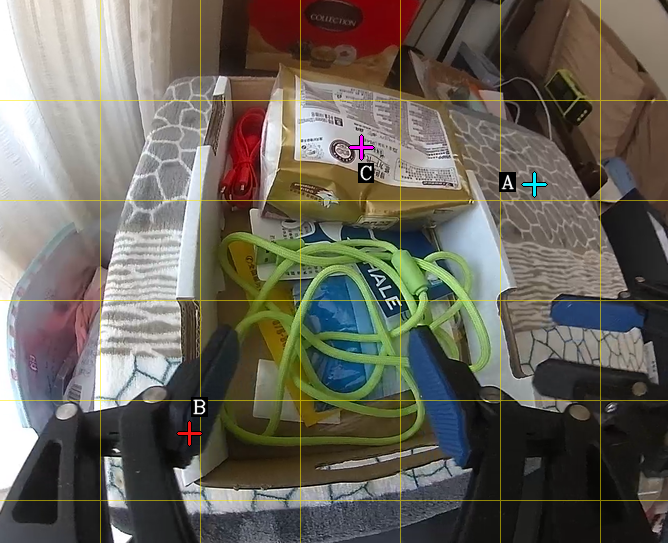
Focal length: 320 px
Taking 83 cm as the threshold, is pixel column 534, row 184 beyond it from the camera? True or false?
False.

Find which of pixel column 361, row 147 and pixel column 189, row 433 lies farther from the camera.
Pixel column 361, row 147.

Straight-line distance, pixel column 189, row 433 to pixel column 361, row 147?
Around 16.8 cm.

